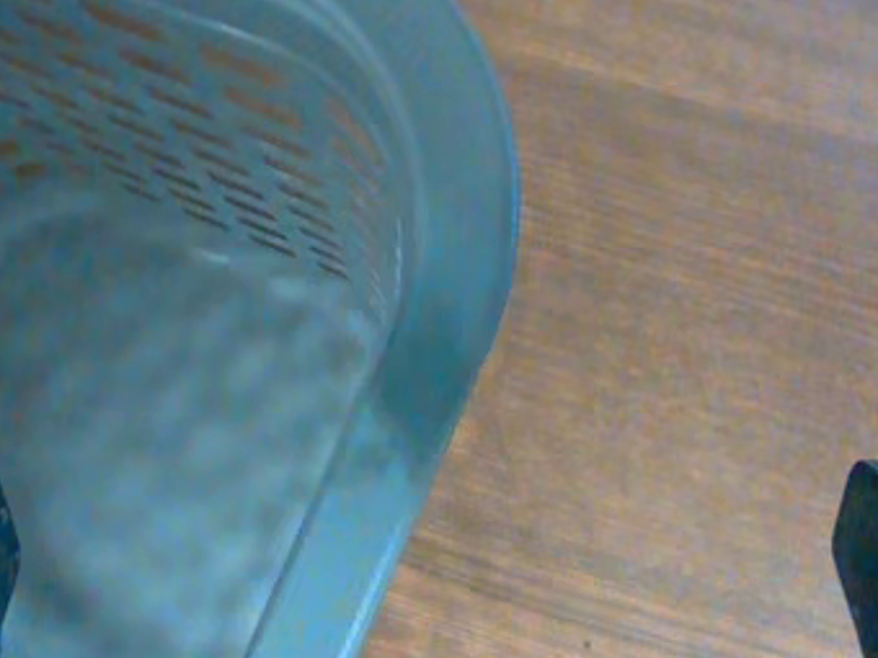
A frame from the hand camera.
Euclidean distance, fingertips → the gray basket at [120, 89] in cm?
20.8 cm
